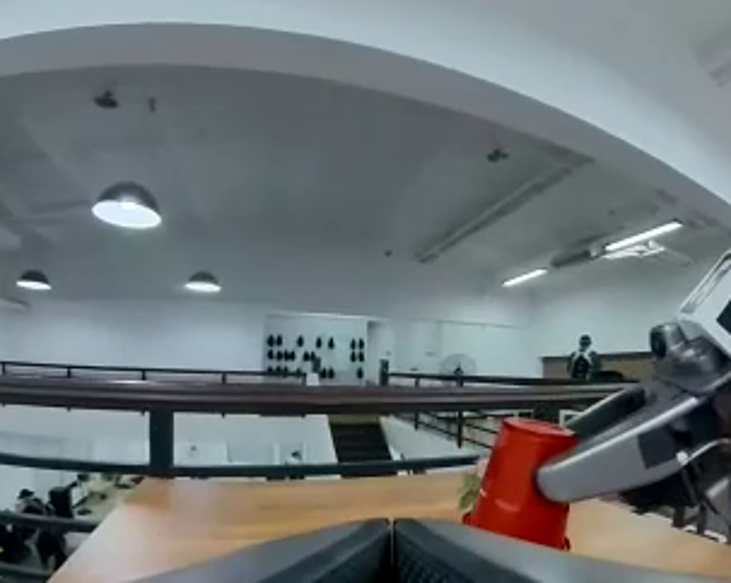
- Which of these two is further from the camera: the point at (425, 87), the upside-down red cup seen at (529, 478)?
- the point at (425, 87)
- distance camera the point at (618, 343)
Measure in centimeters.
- about 468.9cm
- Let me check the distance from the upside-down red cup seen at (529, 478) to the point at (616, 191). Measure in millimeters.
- about 4931mm
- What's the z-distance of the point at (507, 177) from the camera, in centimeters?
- about 410.4cm
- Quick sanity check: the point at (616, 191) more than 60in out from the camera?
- yes
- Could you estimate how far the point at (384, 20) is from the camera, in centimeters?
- about 121.4cm
